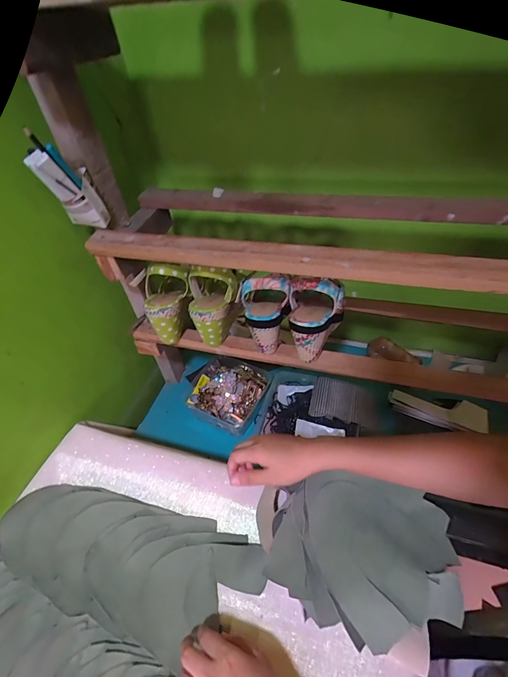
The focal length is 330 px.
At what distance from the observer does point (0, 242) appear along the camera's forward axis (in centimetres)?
46.8

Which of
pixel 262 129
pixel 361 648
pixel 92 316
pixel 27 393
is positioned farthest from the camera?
pixel 262 129

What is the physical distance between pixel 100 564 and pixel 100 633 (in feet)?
0.251

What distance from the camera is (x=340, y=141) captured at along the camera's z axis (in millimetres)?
804

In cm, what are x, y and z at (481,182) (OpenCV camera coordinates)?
(40.8, -28.0, 59.9)

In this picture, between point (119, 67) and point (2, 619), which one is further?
point (119, 67)

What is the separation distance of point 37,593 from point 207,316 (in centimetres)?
44.6

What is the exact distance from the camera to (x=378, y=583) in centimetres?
40.4

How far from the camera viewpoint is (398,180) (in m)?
0.633

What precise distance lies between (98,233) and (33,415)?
32.2 cm

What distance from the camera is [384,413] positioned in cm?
72.9

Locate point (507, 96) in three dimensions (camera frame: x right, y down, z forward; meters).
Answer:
(0.383, -0.367, 0.506)

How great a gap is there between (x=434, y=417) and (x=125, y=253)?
2.238 feet

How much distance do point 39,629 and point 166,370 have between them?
50.5 centimetres

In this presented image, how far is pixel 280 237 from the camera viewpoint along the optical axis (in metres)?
0.829

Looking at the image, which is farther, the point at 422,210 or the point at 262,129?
the point at 262,129

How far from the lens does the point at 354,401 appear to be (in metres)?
0.691

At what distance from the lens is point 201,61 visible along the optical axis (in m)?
0.632

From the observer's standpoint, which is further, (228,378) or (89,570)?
(228,378)

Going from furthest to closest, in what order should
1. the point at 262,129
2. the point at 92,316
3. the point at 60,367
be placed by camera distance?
the point at 262,129, the point at 92,316, the point at 60,367

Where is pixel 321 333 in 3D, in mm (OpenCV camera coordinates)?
(102, -8, 507)

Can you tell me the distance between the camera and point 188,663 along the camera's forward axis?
1.151 feet

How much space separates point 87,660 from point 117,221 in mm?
620
